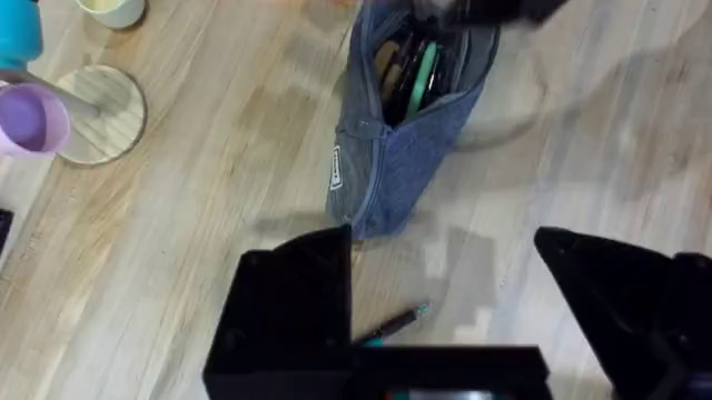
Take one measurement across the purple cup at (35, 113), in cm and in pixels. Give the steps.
Real size ≈ 5.4 cm
Endpoints: (35, 85), (35, 153)
Size in the image = 153 − 85 = 68 px
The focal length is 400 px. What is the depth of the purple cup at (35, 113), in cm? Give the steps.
Depth = focal length × real size / size in the image = 400 × 5.4 / 68 = 31.8 cm
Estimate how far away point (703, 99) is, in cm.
40.8
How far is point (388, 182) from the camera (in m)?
0.335
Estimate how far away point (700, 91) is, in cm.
40.9
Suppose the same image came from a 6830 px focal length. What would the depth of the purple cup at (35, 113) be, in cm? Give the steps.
Depth = focal length × real size / size in the image = 6830 × 5.4 / 68 = 542.4 cm
